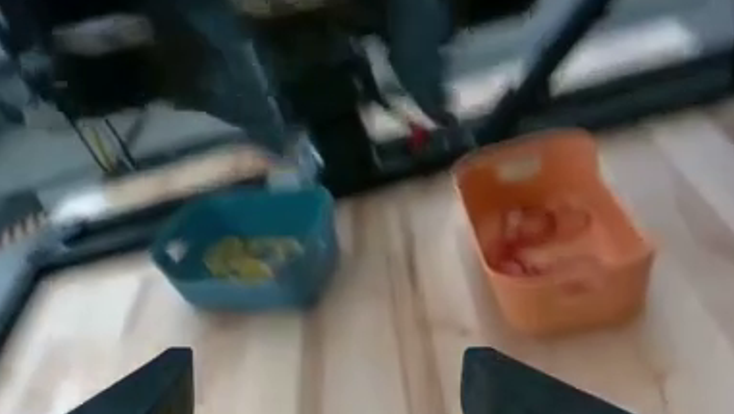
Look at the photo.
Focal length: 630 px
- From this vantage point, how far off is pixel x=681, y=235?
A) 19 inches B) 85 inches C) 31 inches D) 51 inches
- A
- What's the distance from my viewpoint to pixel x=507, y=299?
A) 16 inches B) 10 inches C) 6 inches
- A
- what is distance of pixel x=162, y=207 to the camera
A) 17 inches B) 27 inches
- B
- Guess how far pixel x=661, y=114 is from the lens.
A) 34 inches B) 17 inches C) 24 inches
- C
